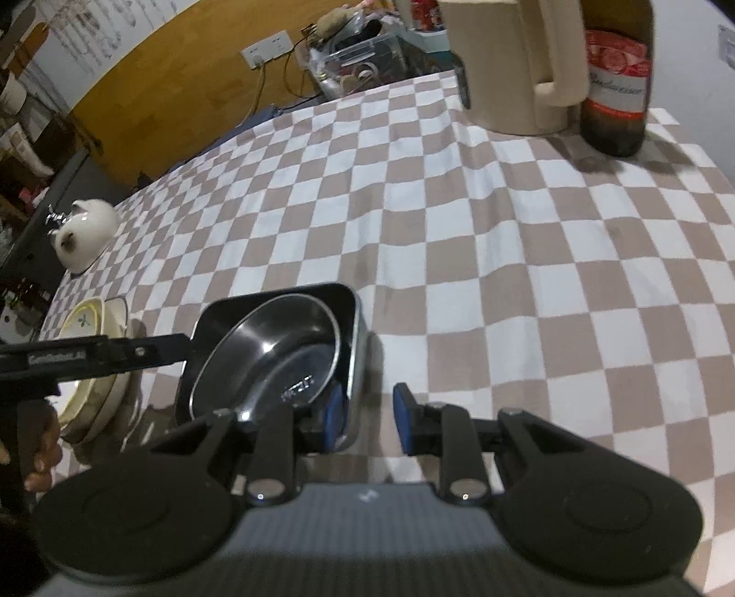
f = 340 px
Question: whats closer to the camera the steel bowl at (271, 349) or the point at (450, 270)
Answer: Between the steel bowl at (271, 349) and the point at (450, 270), the lens is nearest to the steel bowl at (271, 349).

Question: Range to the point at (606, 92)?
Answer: The distance between the lens and the point at (606, 92) is 19.5 centimeters.

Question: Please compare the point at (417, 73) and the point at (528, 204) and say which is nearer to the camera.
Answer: When the point at (417, 73) and the point at (528, 204) are compared by distance to the camera, the closer is the point at (528, 204).

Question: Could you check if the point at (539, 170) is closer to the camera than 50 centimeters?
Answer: yep

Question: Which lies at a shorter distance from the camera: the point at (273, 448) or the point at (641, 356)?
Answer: Between the point at (273, 448) and the point at (641, 356), the one more in the foreground is the point at (273, 448).

